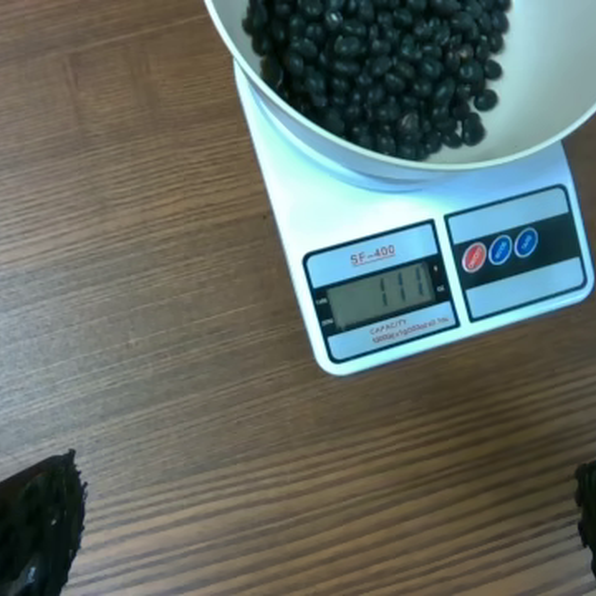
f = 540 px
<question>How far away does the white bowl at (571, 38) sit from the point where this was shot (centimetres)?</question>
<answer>22.7 cm</answer>
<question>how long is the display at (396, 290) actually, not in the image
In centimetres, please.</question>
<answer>5.1 cm</answer>
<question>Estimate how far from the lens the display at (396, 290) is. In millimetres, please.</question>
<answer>264 mm</answer>
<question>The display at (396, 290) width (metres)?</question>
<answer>0.020 m</answer>
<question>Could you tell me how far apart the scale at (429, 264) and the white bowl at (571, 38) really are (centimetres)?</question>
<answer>11.5 cm</answer>
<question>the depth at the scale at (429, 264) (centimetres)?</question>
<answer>26.5 cm</answer>
